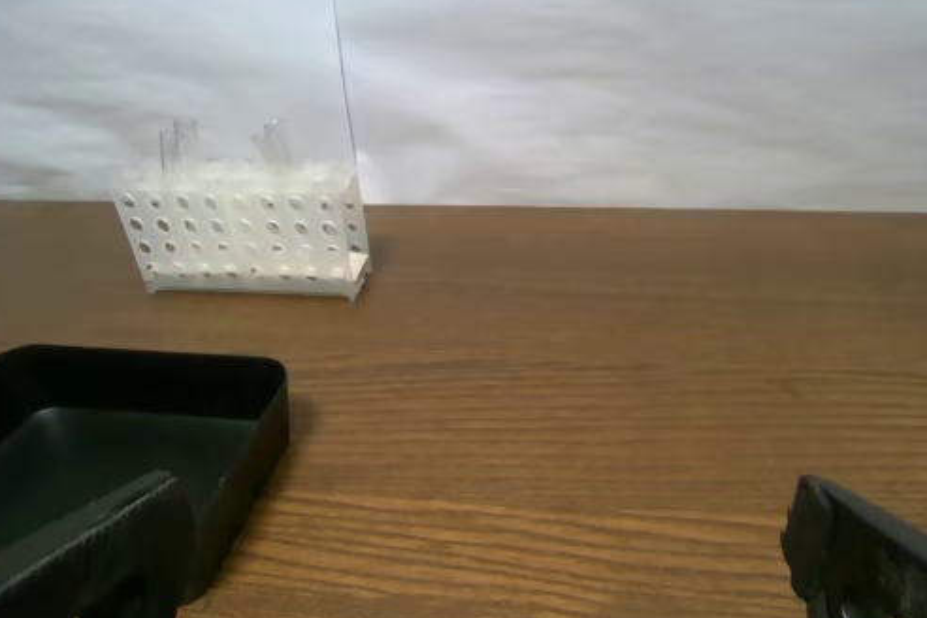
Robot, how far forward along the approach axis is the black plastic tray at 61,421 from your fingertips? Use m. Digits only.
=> 0.218
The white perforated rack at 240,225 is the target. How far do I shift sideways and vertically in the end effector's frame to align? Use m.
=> left by 0.194, down by 0.082
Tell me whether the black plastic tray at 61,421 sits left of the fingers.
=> yes
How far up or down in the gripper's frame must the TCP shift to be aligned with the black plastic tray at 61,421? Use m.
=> down by 0.153
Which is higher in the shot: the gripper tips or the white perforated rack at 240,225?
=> the white perforated rack at 240,225
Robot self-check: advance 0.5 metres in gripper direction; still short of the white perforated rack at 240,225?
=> no
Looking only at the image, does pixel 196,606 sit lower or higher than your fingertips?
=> lower
